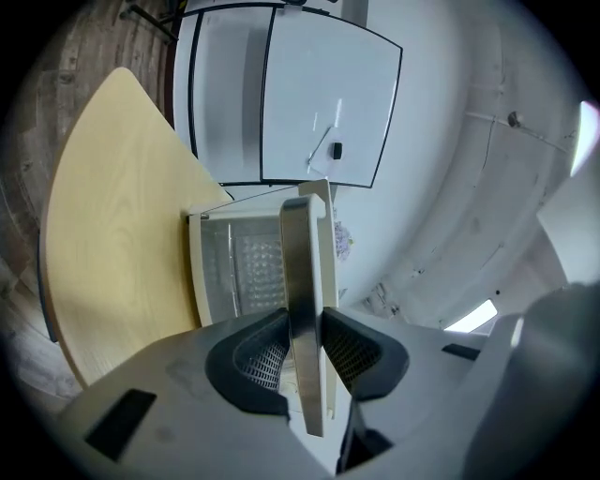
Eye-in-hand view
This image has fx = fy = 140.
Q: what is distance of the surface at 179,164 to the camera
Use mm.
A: Somewhere near 183 mm.
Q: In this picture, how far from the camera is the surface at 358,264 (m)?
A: Maybe 2.031 m.
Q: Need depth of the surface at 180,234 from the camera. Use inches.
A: I'd estimate 7.6 in.
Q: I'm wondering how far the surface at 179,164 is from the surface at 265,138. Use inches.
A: I get 28.5 in.
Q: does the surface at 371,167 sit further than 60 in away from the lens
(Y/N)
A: N
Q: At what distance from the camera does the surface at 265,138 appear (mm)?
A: The depth is 729 mm.
